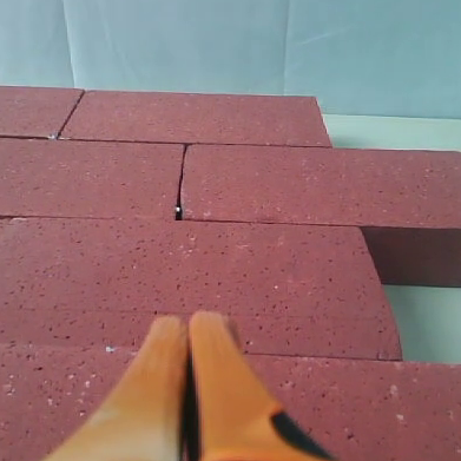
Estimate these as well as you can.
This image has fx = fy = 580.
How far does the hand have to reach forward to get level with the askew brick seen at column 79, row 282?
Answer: 20.3cm
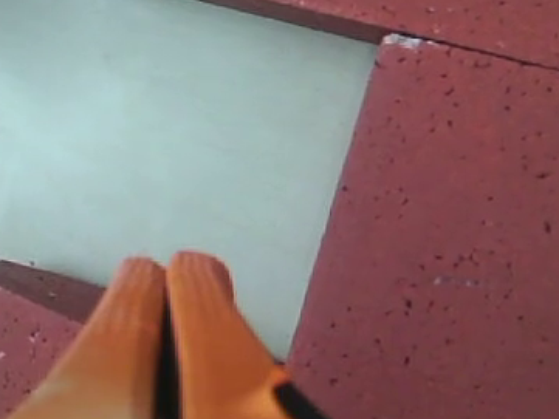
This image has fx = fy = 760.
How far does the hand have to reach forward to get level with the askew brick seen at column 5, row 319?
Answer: 12.1cm
